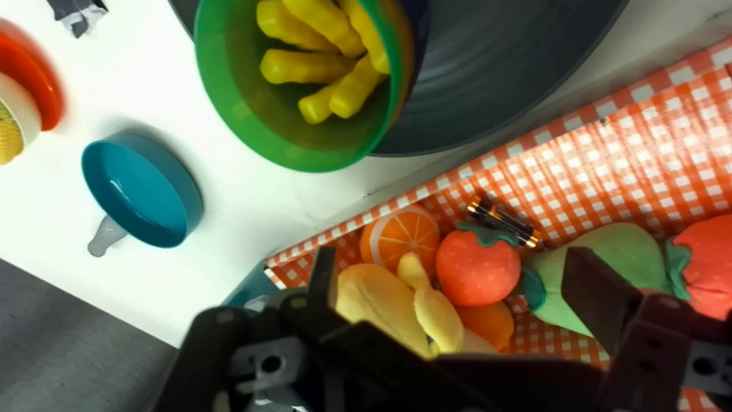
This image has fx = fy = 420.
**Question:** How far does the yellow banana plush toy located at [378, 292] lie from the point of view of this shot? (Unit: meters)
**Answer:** 0.24 m

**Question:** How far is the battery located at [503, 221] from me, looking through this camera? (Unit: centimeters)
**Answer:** 27 cm

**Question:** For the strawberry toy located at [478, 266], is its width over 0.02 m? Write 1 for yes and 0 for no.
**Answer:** 1

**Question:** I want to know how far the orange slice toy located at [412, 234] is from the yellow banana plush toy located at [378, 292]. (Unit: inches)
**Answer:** 2 in

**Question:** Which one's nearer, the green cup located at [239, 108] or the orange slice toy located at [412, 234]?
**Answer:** the green cup

